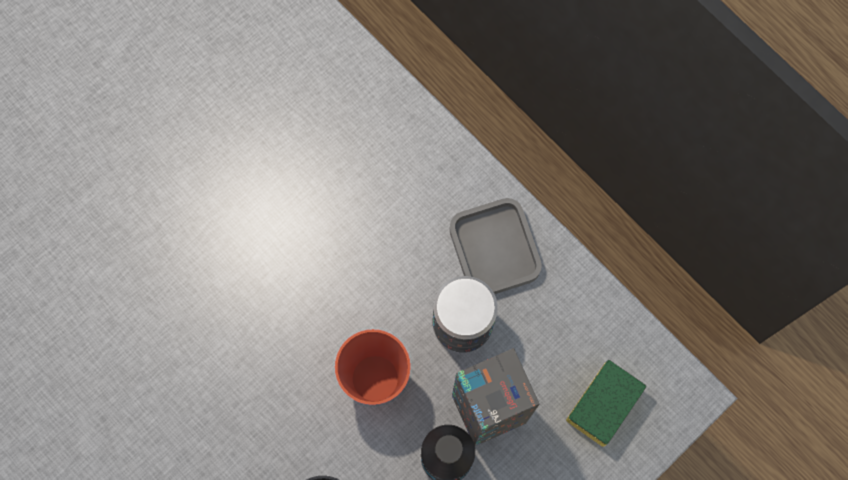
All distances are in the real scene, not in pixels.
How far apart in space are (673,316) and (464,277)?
36.37 inches

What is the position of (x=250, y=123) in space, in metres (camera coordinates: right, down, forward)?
(-0.219, -0.147, 1.821)

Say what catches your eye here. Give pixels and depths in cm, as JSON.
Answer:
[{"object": "tray", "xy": [496, 245], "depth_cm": 178.4}, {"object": "box", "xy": [494, 396], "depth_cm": 154.0}]

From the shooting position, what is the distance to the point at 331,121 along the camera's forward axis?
5.980 feet

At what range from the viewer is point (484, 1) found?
231.1 cm

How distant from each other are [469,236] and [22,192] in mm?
561

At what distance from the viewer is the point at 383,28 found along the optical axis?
262.0cm

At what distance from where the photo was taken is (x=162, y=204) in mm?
1797

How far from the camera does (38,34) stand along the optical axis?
6.061 ft

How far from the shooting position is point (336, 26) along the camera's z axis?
6.075 ft

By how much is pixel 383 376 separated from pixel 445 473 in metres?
0.169

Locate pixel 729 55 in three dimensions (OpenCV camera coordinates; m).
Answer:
(0.370, -0.223, 1.745)

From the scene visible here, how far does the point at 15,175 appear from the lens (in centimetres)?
180.5

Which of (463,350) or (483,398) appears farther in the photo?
(463,350)

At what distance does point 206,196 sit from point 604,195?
0.956 metres

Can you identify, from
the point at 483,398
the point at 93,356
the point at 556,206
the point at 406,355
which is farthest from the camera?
the point at 556,206

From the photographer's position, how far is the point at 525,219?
1773 millimetres

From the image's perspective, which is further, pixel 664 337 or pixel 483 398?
pixel 664 337
